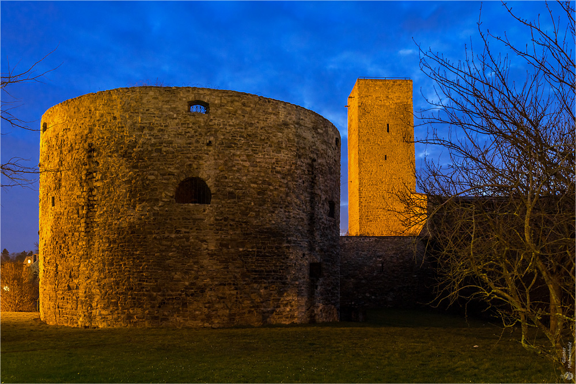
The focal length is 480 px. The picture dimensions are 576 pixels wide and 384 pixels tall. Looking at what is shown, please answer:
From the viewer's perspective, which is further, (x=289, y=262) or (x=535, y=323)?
(x=289, y=262)

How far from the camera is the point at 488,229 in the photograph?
785cm

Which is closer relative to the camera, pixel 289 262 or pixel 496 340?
pixel 496 340

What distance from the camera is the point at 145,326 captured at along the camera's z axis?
11.5m

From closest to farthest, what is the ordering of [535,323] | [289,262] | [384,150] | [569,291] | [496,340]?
[535,323]
[569,291]
[496,340]
[289,262]
[384,150]

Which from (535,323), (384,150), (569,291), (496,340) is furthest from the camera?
(384,150)

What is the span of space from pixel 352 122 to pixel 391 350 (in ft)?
80.8

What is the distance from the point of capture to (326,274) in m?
13.8

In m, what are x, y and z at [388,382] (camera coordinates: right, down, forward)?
(1.42, 2.69, 6.81)

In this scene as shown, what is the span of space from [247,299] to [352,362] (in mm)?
4449

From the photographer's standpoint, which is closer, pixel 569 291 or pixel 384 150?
pixel 569 291

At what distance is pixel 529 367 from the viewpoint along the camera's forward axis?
7.83 m

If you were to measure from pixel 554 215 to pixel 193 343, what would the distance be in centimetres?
723

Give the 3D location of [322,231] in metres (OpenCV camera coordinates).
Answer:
(0.98, 1.14, 13.87)

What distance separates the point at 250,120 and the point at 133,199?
11.7 feet

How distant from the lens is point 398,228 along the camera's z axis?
94.9ft

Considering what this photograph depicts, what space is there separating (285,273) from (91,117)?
643 centimetres

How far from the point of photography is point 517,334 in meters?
12.1

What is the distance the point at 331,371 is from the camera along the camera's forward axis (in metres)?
7.42

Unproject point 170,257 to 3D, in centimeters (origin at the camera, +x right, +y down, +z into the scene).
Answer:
(-283, 157, 1166)

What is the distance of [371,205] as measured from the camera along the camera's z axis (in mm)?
30000

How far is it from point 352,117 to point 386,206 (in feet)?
22.6

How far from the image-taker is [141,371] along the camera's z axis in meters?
7.27
